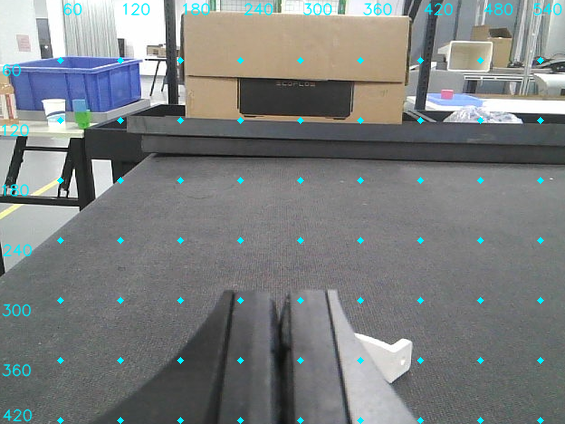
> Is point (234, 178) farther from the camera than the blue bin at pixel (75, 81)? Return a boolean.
false
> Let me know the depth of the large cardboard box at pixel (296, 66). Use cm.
roughly 91.1 cm
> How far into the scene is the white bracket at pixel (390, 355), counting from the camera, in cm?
roughly 33.2 cm
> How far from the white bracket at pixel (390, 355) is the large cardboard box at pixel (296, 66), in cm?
roughly 70.8 cm
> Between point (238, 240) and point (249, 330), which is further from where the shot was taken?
point (238, 240)
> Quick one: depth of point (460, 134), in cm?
roughly 94.2 cm
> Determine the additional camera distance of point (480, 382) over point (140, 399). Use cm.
roughly 26.6 cm
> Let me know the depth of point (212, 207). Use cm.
roughly 66.3 cm
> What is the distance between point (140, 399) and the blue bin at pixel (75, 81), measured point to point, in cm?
roughly 147.4 cm
